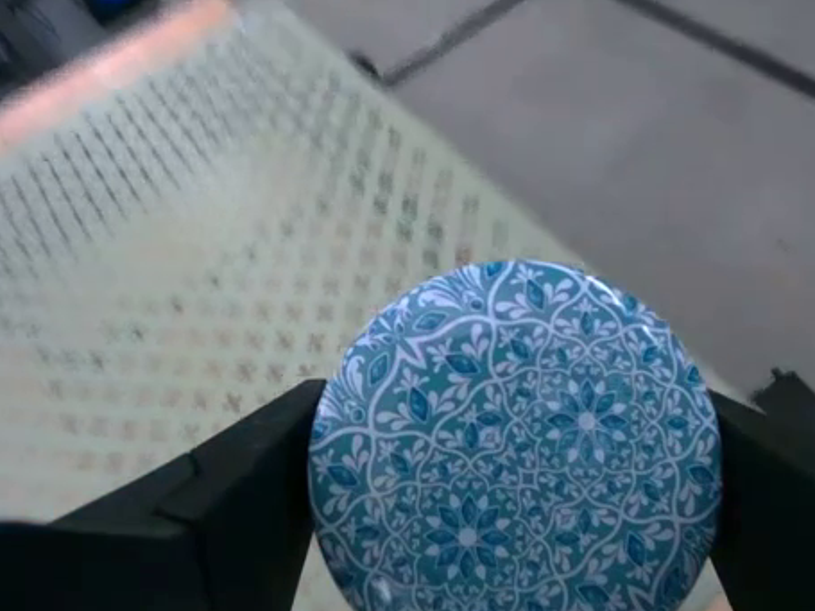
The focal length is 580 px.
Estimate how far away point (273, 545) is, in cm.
7.8
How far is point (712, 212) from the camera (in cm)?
133.2
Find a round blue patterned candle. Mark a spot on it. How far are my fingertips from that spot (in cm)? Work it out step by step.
Where the fingertips would meet: at (508, 406), depth ≈ 10.9 cm
Round blue patterned candle: at (516, 456), depth ≈ 8.0 cm
Ahead = object depth − fingertip depth = 8.0 − 10.9 = -2.9 cm
Right of the fingertips ≈ -0.2 cm
Down from the fingertips ≈ 0.2 cm
Straight-line distance = √(ahead² + right² + down²) = √((-2.9)² + (-0.2)² + 0.2²) = 2.9 cm
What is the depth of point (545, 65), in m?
1.648
